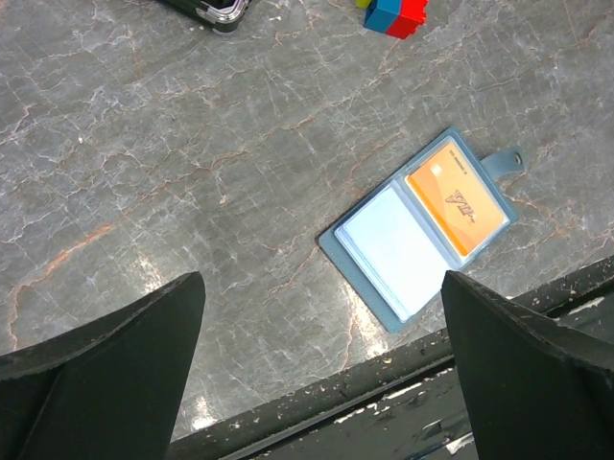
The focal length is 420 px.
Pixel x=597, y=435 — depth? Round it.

Maybe 6 cm.

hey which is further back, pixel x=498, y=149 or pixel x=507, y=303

Pixel x=498, y=149 is further.

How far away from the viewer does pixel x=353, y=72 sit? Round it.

It's about 34 cm away.

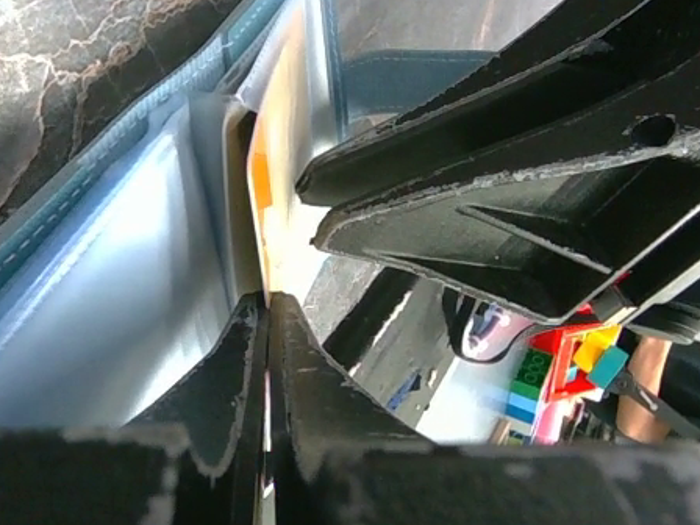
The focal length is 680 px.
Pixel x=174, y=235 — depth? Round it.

Maybe 14 cm.

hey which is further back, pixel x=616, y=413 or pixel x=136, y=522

Pixel x=616, y=413 is further.

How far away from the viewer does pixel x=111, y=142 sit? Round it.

It's about 12 cm away.

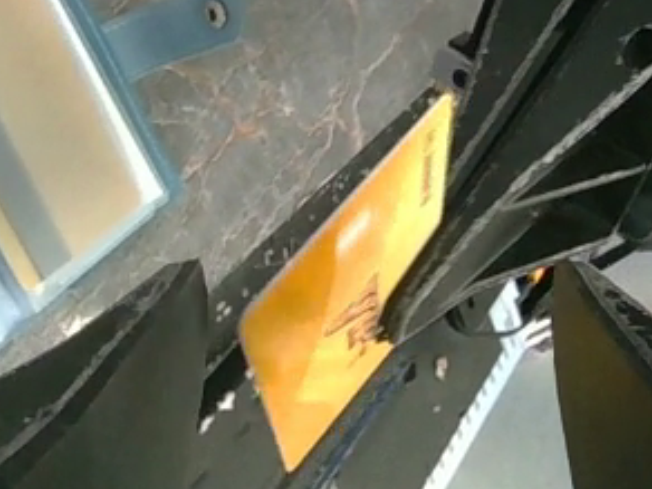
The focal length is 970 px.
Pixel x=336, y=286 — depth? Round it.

Maybe 17 cm.

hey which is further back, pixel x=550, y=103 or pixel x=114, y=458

Pixel x=550, y=103 is further.

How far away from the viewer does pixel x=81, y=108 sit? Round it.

It's about 30 cm away.

